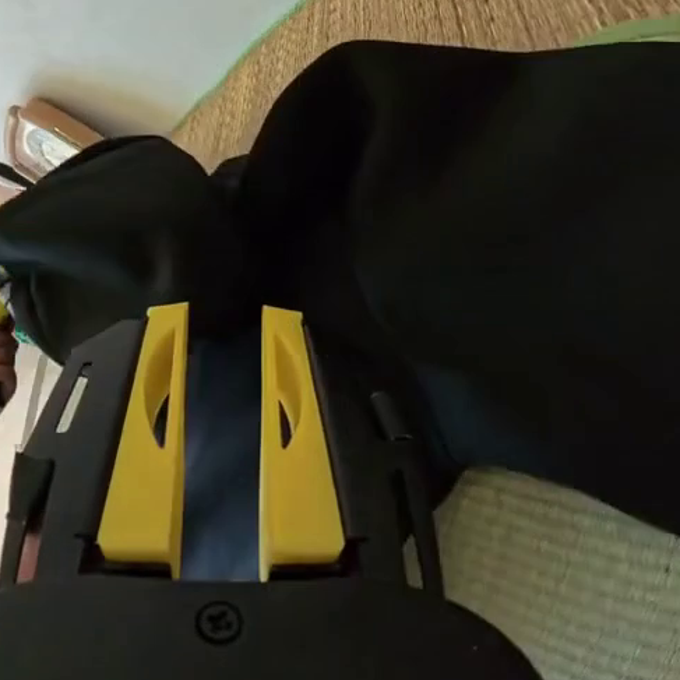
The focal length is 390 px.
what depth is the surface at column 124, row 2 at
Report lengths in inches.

14.5

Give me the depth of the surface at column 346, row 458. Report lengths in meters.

0.079

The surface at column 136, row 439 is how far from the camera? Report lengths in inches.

2.7

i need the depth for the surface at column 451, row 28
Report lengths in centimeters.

23.4

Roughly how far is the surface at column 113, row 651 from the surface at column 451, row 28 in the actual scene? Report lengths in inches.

13.8

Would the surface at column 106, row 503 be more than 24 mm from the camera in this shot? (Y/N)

Y

